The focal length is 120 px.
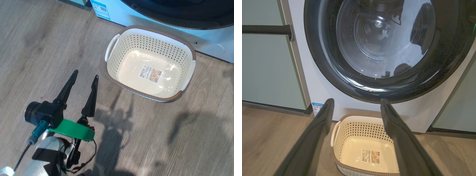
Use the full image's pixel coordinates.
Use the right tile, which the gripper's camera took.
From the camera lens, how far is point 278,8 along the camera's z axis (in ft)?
1.15

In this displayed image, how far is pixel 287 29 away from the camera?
394mm

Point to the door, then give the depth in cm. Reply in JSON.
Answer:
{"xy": [448, 56], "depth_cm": 32.9}

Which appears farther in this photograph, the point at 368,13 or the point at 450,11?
the point at 368,13

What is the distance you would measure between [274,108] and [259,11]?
59.8cm

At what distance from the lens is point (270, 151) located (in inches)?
21.60

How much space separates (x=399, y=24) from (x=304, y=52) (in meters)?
0.34

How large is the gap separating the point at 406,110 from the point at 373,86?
198 mm

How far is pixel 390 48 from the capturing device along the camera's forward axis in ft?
1.29

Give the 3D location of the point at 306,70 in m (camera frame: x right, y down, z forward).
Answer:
(-0.213, -0.069, 0.481)

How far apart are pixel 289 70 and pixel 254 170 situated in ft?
1.47

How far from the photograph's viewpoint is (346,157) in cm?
52.1

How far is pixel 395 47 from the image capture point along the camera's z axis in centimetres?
38.5

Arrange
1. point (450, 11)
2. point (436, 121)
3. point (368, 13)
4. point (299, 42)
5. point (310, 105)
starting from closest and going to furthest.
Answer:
point (450, 11), point (368, 13), point (299, 42), point (436, 121), point (310, 105)

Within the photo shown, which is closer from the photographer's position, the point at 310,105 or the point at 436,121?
the point at 436,121

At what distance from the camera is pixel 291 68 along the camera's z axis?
0.48 meters

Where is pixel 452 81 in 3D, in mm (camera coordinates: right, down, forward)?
(329, -22, 411)

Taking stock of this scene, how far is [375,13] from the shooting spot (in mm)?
342
